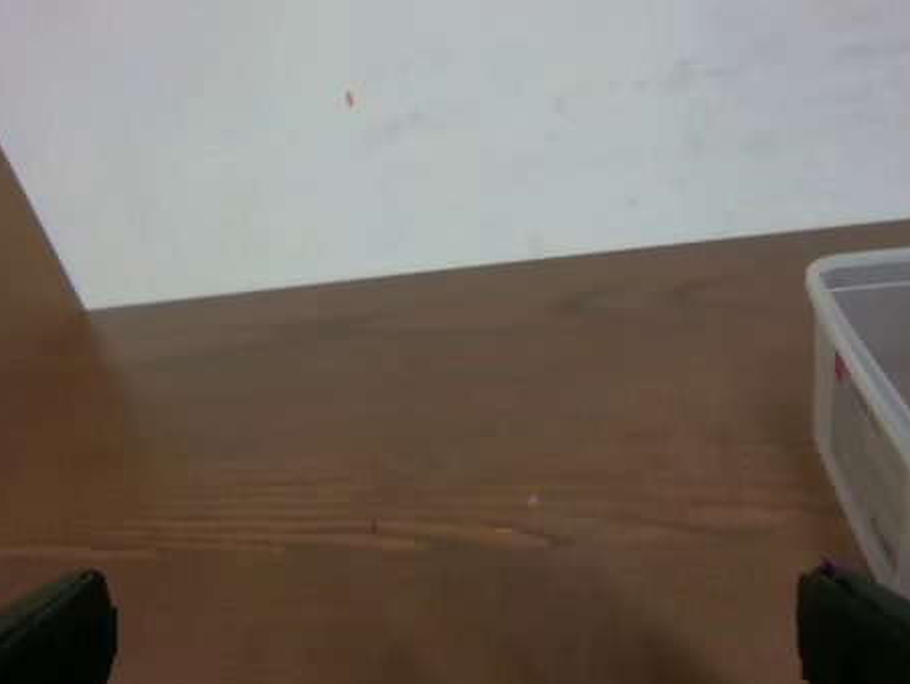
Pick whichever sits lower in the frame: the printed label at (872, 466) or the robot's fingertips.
the robot's fingertips
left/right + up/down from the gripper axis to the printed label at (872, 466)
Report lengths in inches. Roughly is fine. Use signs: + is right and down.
[6, 3]
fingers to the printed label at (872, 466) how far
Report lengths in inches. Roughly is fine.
8
